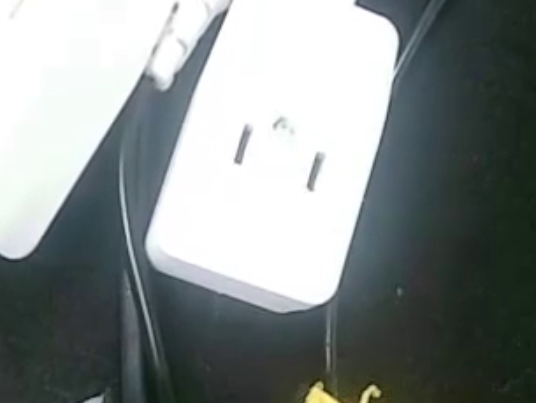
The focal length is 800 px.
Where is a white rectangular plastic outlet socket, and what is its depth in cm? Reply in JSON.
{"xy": [268, 178], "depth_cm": 12.5}
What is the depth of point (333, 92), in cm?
12.8
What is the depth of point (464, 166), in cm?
15.2
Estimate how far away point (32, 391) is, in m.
0.14
